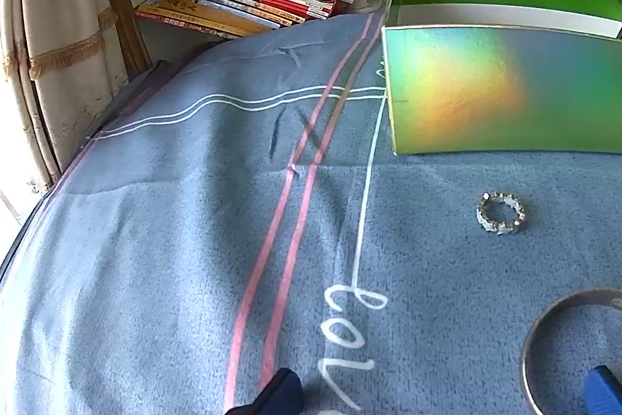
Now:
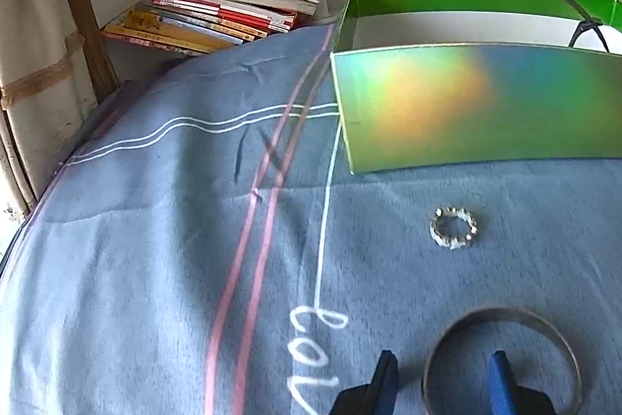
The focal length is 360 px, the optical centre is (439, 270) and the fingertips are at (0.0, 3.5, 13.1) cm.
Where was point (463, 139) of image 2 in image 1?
[510, 127]
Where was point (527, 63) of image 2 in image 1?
[577, 53]
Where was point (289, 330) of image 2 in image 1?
[323, 308]
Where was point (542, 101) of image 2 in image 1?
[592, 93]
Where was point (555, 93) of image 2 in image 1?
[606, 87]
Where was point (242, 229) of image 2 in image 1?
[276, 205]
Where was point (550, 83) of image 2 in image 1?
[599, 76]
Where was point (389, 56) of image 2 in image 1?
[441, 34]
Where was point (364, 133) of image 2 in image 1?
[411, 112]
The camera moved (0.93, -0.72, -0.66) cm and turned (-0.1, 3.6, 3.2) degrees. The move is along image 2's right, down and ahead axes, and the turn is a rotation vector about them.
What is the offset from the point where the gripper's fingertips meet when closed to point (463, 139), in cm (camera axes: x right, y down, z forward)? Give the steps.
In image 1: (510, 127)
Lens distortion: too large to triangulate
Depth by eye ≈ 18.0 cm
Right of the camera ≈ 1.2 cm
Down from the camera ≈ -6.9 cm
From the fingertips = (right, down, depth) - fingertips = (1.2, -6.9, 18.0) - (0.0, 3.5, 13.1) = (1.2, -10.4, 4.9) cm
If I closed now, would that point be between the fingertips? no
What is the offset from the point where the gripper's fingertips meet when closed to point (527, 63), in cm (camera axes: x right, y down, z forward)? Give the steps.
In image 1: (577, 53)
Lens distortion: too large to triangulate
Depth by eye ≈ 14.5 cm
Right of the camera ≈ 4.1 cm
Down from the camera ≈ -9.7 cm
From the fingertips = (right, down, depth) - fingertips = (4.1, -9.7, 14.5) - (0.0, 3.5, 13.1) = (4.1, -13.2, 1.4) cm
If I closed now, would that point be between the fingertips? no
